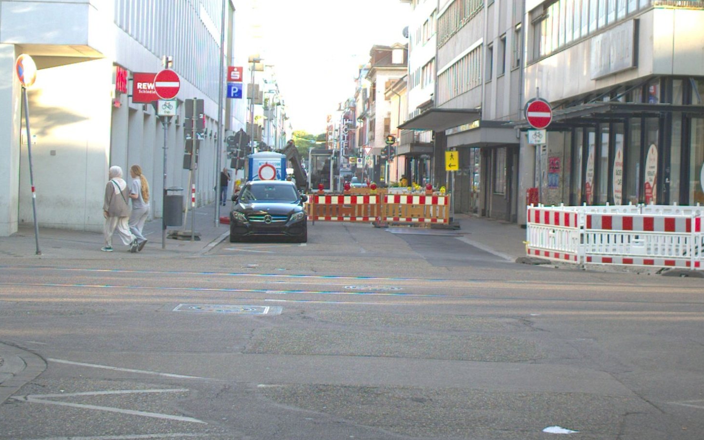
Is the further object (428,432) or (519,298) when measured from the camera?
(519,298)

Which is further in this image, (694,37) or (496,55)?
(496,55)

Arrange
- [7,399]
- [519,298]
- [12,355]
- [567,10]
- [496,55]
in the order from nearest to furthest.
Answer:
[7,399], [12,355], [519,298], [567,10], [496,55]

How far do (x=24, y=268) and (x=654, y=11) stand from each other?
51.1 ft

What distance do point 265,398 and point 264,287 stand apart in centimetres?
1111

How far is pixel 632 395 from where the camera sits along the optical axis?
40.7 feet

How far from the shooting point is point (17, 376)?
39.8ft

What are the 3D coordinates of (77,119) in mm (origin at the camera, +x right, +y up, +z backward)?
(-6009, 2189, -36304)

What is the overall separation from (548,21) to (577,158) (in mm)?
6452

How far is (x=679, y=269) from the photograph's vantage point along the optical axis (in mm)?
29114

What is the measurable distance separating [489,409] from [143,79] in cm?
2995

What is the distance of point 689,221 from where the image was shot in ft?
94.8

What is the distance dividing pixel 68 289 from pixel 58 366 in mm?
8461

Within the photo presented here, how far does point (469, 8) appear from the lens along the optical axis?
261ft

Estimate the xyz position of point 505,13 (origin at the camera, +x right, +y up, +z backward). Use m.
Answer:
(5.92, 7.86, -63.79)

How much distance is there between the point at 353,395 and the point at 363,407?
1.83 feet

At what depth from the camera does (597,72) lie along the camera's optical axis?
136ft

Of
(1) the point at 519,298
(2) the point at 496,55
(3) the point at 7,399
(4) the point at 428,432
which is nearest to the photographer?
(4) the point at 428,432

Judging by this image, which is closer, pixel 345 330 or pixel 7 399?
pixel 7 399

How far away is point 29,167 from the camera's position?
109ft

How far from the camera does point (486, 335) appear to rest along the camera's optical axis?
54.4 ft

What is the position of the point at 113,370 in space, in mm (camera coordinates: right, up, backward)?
(-1844, -1154, -12821)

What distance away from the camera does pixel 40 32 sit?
32782mm
